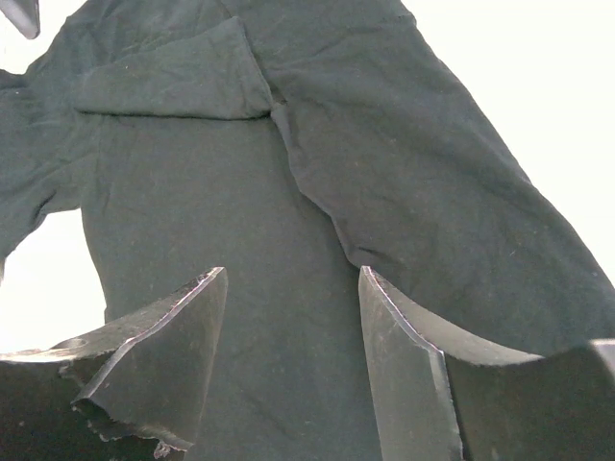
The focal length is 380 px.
1. Which of these is closer to the viewer: point [385, 323] or point [3, 279]? Return JSON.
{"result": "point [385, 323]"}
2. Estimate, in the real 3D scene, the distance from point [505, 213] to point [3, 279]. (in m) Return JSON.
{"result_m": 0.427}
3. Estimate the real-world distance between point [348, 112] and point [296, 230]. (in m) Return JSON.
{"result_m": 0.103}
4. please estimate depth for point [598, 123]
(in m) Return JSON.
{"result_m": 0.260}
5. Depth of point [296, 230] from the viewer? (in m) Return JSON.
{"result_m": 0.285}
6. Report the depth value at point [348, 112]. (in m) Return JSON.
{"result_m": 0.299}
